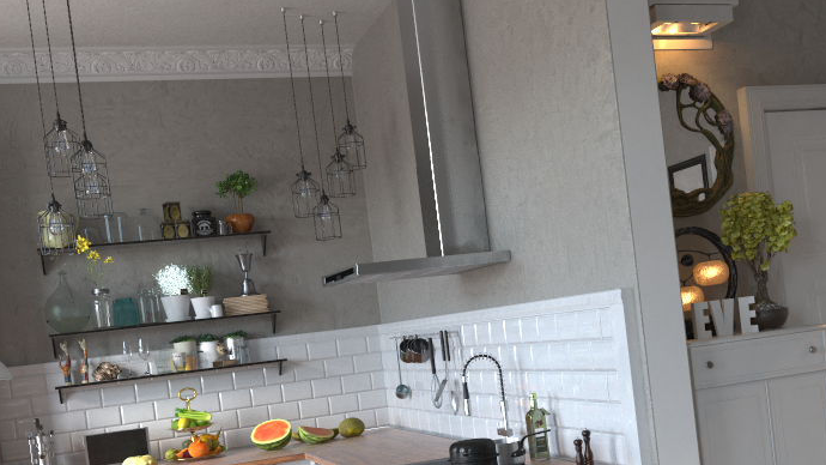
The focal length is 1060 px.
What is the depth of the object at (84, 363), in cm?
616.5
